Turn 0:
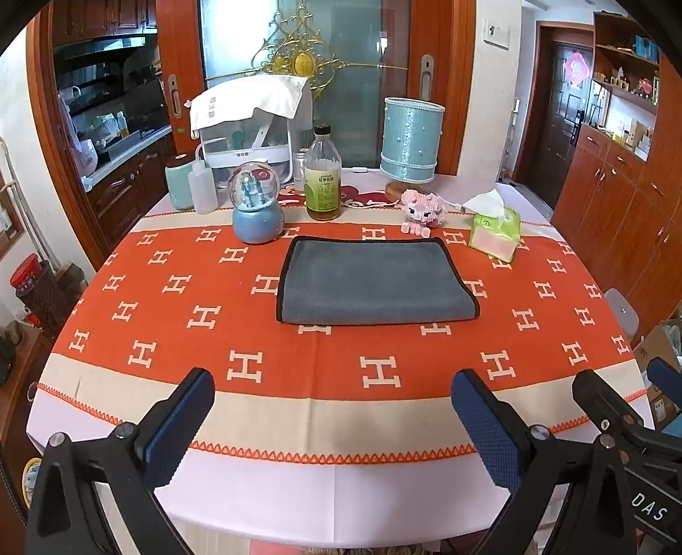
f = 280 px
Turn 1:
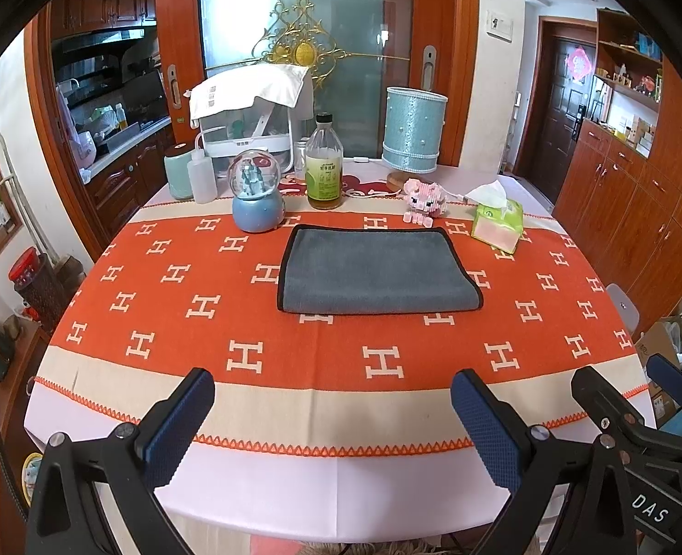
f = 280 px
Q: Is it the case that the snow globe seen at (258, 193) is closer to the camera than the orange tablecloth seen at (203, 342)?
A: no
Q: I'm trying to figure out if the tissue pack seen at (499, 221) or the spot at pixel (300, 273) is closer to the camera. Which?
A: spot at pixel (300, 273)
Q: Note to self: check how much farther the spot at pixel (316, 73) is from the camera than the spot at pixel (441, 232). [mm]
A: 151
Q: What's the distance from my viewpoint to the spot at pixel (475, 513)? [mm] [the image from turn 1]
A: 196
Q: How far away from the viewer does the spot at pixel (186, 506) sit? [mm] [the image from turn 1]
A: 192
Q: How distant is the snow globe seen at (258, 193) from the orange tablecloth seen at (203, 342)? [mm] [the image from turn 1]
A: 279
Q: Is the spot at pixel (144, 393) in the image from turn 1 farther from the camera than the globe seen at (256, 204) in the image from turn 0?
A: no
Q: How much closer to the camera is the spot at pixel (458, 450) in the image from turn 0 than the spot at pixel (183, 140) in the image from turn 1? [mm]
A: 507
